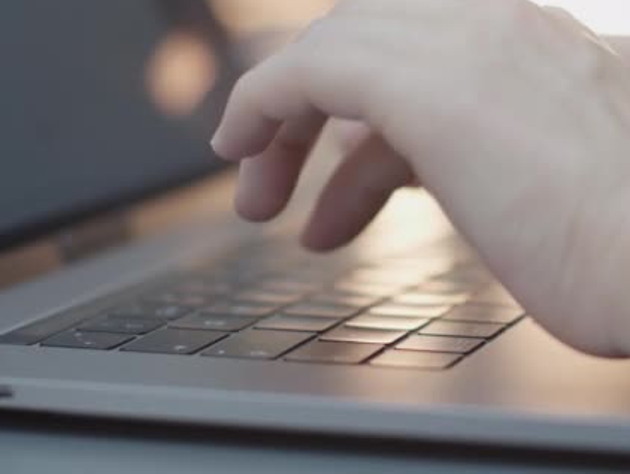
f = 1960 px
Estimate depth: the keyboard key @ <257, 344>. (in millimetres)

Its depth is about 380 millimetres.

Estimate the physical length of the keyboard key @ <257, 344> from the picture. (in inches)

Approximately 0.9 inches.

